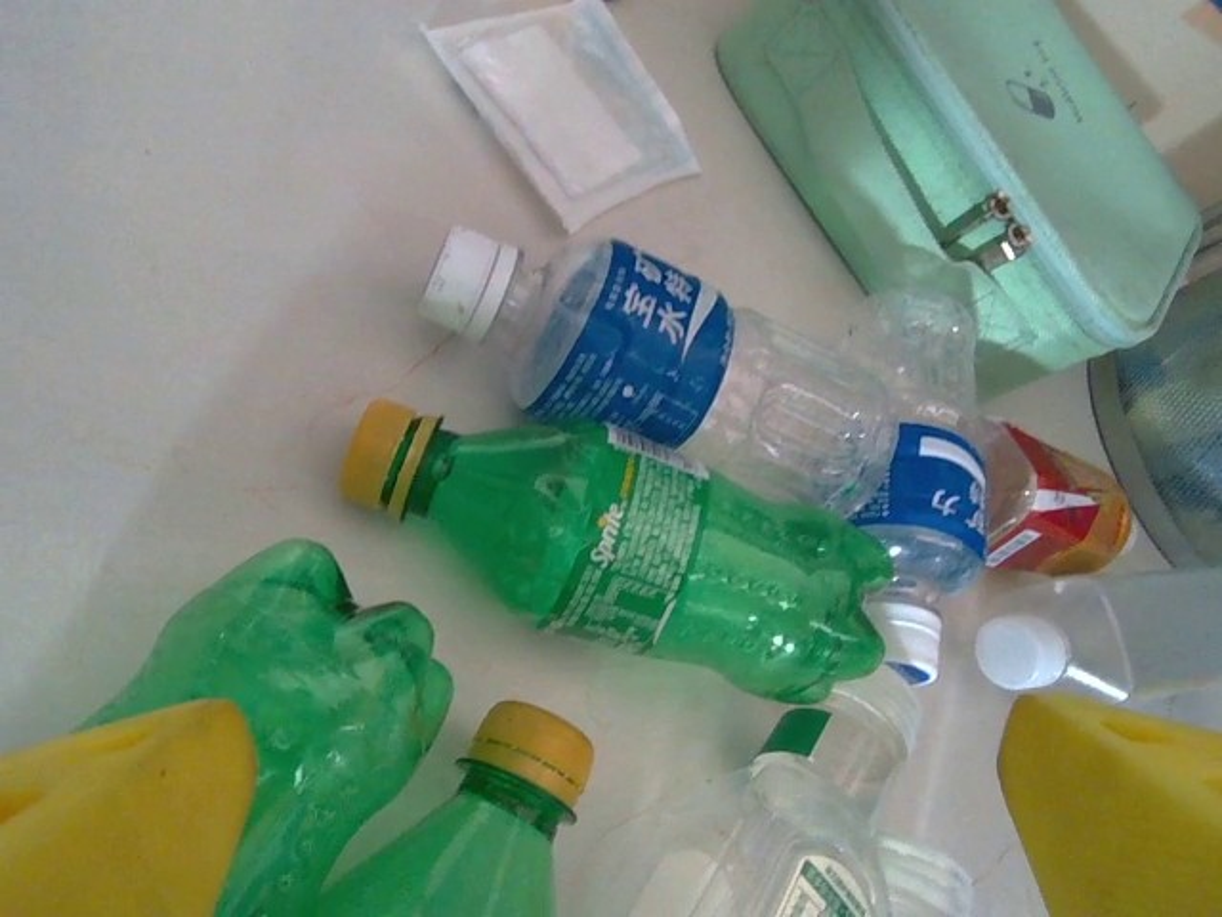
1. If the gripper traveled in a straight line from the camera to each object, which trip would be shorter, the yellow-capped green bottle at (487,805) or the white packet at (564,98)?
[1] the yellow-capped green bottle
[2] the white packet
[1] the yellow-capped green bottle
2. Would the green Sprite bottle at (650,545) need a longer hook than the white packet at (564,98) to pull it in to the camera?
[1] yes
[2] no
[2] no
